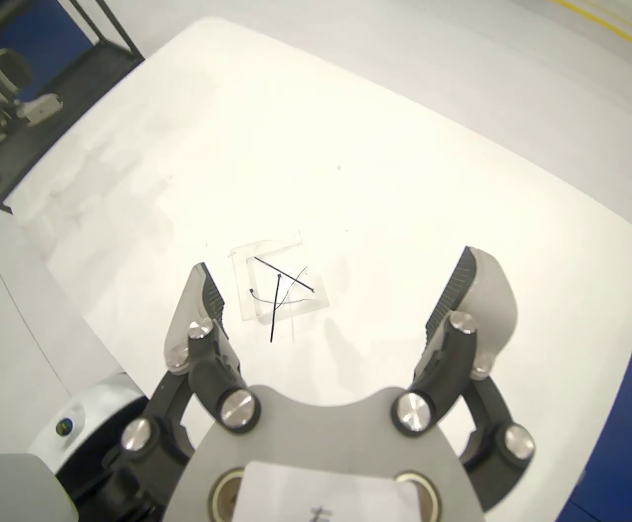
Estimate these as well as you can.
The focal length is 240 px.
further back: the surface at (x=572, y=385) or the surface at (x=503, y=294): surface at (x=572, y=385)
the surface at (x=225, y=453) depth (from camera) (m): 0.049
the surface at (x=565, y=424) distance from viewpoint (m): 0.247
